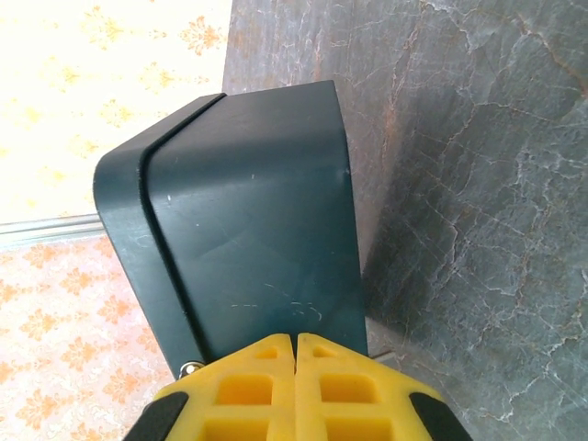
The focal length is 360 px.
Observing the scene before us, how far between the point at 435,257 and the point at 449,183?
41 mm

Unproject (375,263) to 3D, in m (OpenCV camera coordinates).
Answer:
(0.053, 0.031, 0.243)

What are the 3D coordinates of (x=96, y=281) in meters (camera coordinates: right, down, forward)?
(-0.402, 0.128, 0.711)

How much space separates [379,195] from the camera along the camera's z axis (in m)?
0.229

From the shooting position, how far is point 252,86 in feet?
1.410

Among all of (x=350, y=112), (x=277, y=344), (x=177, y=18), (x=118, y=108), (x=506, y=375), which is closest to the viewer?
(x=277, y=344)

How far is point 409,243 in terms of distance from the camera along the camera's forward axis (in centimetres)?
20.9

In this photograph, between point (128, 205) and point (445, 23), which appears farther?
point (445, 23)

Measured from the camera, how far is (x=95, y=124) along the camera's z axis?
0.568 metres

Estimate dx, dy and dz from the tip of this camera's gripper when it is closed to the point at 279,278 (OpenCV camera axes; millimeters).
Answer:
(-5, -19, 3)

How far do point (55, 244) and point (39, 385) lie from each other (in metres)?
0.267

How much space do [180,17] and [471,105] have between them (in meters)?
0.440

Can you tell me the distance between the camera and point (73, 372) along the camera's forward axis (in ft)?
2.038

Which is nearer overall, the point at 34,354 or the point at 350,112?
the point at 350,112

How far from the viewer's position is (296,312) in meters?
0.102

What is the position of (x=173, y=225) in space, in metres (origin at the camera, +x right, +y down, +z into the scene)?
(-0.030, 0.002, 0.087)

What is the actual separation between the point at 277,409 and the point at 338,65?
23.9cm

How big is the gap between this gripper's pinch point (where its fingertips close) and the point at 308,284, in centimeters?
1.8

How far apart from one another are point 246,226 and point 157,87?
0.538 metres

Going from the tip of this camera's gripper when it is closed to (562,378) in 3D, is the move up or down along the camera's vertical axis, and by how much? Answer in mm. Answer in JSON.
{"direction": "down", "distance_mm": 27}

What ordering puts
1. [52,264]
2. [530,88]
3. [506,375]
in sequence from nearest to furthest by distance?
[530,88]
[506,375]
[52,264]

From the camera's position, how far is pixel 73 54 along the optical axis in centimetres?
46.7

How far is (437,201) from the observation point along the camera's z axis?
185mm

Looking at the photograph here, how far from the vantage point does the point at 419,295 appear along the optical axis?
8.16 inches

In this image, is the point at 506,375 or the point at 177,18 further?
the point at 177,18

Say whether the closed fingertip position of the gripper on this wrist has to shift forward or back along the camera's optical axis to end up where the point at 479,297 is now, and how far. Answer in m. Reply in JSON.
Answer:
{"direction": "forward", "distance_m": 0.075}

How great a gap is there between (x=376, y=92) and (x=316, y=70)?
0.270 feet
